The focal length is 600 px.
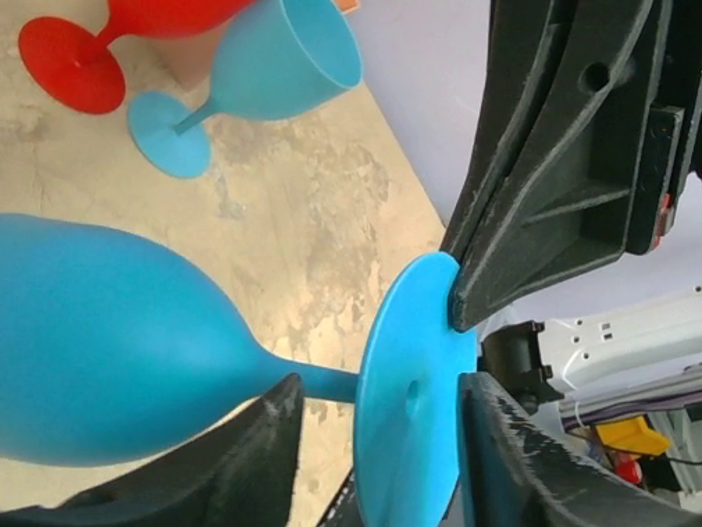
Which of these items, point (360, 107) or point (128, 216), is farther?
point (360, 107)

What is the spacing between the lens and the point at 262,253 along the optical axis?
0.542 m

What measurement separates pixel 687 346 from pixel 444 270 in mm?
430

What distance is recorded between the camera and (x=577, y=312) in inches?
33.88

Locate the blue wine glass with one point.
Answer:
(35,341)

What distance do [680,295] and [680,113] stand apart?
0.375 meters

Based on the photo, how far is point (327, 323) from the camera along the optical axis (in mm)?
575

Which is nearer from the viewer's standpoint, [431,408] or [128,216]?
[431,408]

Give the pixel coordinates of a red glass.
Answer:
[159,2]

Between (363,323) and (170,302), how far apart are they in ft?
1.552

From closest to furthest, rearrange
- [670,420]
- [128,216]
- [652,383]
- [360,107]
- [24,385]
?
1. [24,385]
2. [128,216]
3. [360,107]
4. [652,383]
5. [670,420]

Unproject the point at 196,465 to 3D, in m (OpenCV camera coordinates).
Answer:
(-0.022, 0.030, 0.090)

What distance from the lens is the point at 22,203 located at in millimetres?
395

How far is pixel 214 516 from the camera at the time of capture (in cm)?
8.1

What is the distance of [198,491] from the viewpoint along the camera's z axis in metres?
0.079

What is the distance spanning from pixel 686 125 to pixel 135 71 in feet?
1.434

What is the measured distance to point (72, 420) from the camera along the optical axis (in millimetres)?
144

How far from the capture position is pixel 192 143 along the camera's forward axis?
519 millimetres

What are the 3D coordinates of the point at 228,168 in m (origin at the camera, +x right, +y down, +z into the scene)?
(-0.106, -0.083, 0.547)
